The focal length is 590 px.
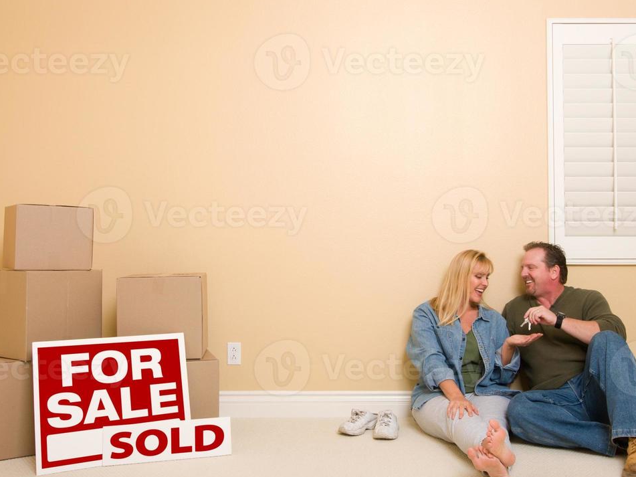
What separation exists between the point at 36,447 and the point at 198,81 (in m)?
1.89

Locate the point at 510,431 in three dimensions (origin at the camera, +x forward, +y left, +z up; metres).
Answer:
(2.55, -0.84, -0.84)

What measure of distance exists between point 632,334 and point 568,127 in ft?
3.70

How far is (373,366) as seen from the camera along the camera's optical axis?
309 centimetres

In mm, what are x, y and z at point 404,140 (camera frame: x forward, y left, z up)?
(3109, -456, 518)

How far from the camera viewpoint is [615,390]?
2239mm

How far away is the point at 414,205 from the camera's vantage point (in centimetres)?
310

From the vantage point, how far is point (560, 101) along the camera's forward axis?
121 inches

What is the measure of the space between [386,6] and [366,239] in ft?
4.06

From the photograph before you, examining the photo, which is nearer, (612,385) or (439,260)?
(612,385)

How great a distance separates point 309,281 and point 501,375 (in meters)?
1.06

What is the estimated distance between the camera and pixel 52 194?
3165mm

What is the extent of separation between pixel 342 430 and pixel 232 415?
65cm

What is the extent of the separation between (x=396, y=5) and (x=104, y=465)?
101 inches

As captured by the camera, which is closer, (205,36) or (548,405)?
(548,405)

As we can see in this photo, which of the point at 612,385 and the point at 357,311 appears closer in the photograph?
the point at 612,385

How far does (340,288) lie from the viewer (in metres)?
3.11

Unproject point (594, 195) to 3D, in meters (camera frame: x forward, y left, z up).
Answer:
(3.03, -1.43, 0.23)

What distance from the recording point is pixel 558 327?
8.24ft

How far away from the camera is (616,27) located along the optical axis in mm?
3048

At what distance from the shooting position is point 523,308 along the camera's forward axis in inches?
112
